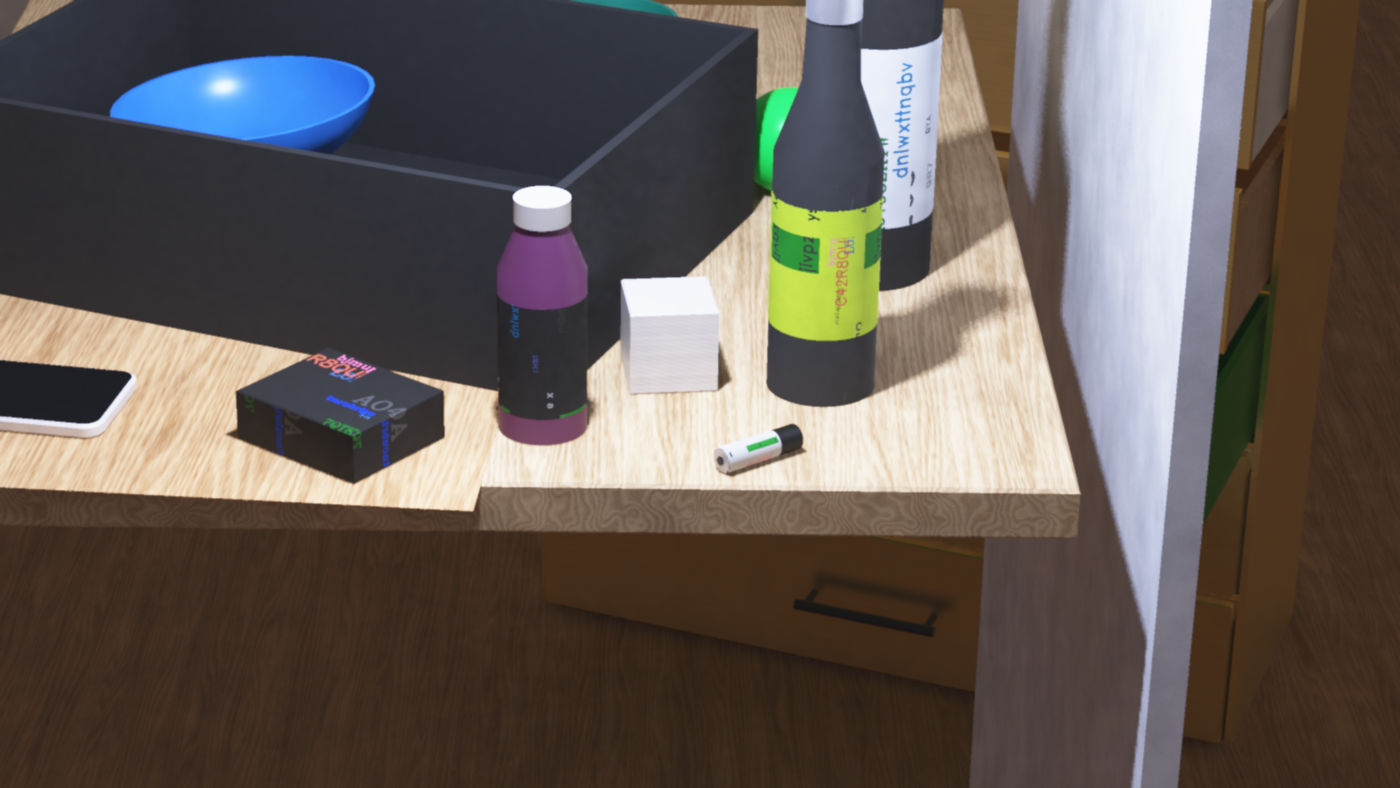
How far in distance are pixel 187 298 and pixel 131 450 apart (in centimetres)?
15.4

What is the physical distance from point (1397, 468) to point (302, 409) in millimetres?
2306

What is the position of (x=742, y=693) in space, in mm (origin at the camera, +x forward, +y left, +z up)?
(3299, -43, -301)

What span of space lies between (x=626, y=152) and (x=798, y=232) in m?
0.127

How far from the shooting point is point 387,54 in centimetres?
209.1

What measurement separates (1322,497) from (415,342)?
2094 mm

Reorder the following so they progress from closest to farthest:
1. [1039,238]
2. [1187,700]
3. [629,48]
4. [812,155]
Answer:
[812,155]
[629,48]
[1039,238]
[1187,700]

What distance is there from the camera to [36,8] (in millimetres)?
2368

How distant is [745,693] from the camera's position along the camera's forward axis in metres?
3.299

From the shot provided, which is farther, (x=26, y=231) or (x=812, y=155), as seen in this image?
(x=26, y=231)

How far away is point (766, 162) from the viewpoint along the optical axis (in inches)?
80.24

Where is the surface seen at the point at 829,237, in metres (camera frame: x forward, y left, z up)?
(1.749, -0.069, 0.083)

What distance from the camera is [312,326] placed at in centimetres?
183.2

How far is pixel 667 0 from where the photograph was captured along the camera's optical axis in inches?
116.82

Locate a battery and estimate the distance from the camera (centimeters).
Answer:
(758, 448), 172.1 centimeters

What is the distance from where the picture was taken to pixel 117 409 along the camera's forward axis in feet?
5.787

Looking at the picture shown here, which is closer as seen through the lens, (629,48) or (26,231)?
(26,231)

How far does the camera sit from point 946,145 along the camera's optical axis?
7.067ft

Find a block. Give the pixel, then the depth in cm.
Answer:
(669, 335), 178.9 cm
